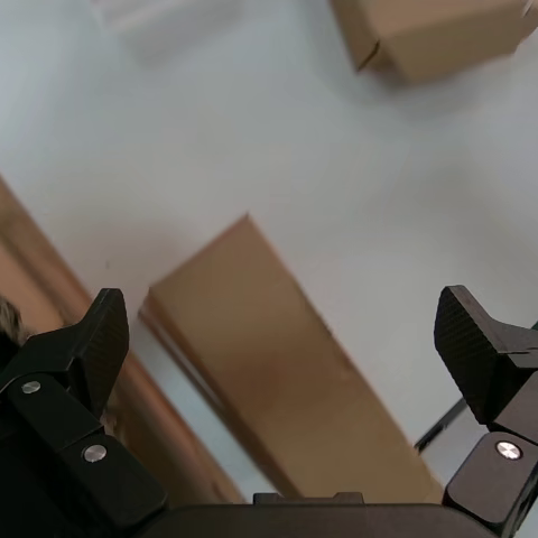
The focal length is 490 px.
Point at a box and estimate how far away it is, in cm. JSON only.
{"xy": [432, 38], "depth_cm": 45.7}
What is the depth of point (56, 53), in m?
0.439
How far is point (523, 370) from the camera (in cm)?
11.2
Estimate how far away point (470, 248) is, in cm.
49.2
